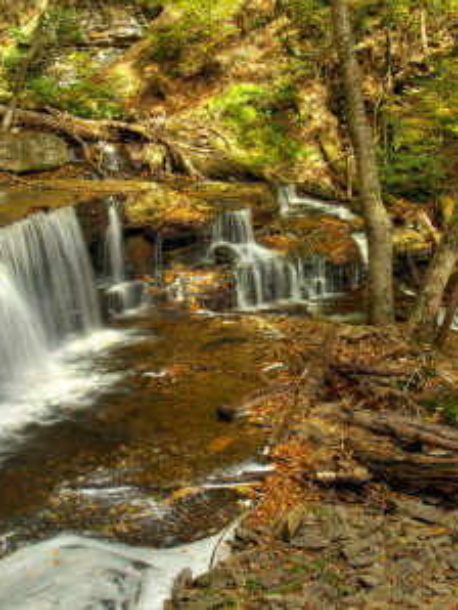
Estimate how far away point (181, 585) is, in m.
4.156
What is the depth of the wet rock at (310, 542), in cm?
442.2
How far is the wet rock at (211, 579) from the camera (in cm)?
413.3
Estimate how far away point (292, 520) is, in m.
4.629
